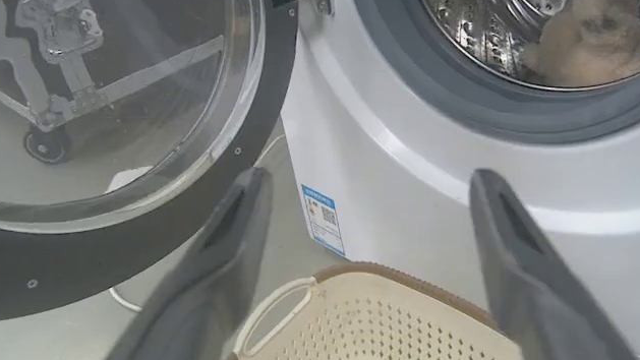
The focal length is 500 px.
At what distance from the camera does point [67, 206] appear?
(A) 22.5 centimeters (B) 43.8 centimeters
B
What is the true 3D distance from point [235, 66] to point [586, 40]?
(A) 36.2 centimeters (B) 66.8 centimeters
A
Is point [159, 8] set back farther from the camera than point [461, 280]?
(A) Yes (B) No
B
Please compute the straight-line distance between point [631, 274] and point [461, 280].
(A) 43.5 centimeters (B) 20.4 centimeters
B
